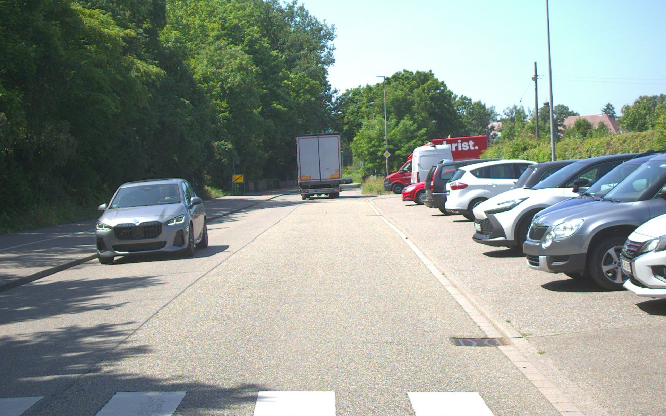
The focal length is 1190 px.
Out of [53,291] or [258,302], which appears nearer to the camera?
[258,302]

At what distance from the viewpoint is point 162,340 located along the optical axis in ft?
36.5

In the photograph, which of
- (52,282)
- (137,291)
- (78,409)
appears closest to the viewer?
(78,409)

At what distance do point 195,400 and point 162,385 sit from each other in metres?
0.61

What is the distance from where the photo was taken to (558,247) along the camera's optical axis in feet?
46.9

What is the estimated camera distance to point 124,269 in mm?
20677

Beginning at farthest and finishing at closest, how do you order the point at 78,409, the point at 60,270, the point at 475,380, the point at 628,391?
1. the point at 60,270
2. the point at 475,380
3. the point at 628,391
4. the point at 78,409

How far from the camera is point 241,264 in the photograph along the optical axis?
20090 mm

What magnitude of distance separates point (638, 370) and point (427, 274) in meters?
8.92

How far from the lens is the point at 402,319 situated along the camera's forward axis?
41.7 feet

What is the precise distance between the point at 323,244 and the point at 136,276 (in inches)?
258

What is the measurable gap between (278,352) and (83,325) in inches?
127

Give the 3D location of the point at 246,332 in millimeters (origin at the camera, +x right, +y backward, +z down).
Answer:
(-821, -11626, 1256)

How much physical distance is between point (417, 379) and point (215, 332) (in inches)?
128

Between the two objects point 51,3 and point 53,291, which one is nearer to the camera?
point 53,291

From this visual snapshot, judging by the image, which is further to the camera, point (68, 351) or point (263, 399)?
point (68, 351)

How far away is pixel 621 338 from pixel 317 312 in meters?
3.85

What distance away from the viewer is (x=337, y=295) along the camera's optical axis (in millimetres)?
15066

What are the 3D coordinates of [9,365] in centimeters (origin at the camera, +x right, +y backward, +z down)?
(-276, -1020, 138)

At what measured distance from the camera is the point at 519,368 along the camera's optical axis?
9610mm

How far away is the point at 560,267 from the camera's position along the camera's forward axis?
14.3 m

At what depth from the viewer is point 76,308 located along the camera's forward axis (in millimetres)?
14583

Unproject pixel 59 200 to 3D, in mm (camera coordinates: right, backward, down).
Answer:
(-9544, -41747, -112)
